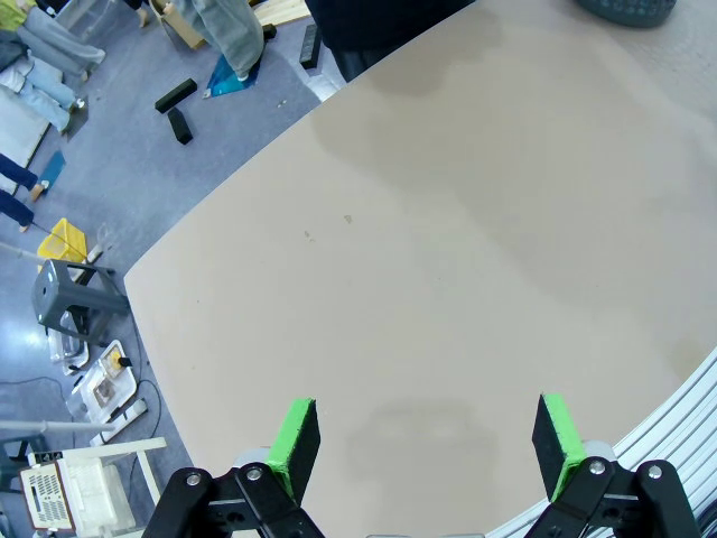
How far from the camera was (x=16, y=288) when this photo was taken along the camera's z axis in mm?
2264

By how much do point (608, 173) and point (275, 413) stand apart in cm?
50.8

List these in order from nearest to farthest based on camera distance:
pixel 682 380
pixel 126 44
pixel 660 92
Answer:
pixel 682 380, pixel 660 92, pixel 126 44

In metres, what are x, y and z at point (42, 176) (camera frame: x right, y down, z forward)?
(-2.516, -0.777, 2.468)

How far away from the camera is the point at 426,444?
0.42 metres

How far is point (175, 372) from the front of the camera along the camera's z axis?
21.49 inches

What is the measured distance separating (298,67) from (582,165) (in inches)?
67.19

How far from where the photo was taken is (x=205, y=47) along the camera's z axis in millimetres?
2094

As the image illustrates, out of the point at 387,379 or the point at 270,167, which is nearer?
the point at 387,379

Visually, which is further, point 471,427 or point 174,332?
point 174,332

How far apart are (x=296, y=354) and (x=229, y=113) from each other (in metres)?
1.73

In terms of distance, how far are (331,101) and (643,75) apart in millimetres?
466

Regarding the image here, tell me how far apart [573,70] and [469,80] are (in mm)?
151

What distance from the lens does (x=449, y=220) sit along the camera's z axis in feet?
1.53

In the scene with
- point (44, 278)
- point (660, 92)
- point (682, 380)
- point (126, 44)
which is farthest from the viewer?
point (126, 44)

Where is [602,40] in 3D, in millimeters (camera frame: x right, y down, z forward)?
(362, -343, 446)

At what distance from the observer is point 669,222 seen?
0.37m

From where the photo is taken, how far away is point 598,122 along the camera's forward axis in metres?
0.43

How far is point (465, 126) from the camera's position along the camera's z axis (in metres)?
0.49

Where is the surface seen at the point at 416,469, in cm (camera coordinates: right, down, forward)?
(6.6, 21.8, 41.3)

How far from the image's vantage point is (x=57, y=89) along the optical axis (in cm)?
223.0

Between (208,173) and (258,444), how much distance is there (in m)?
1.60

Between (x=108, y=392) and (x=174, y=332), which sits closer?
(x=174, y=332)
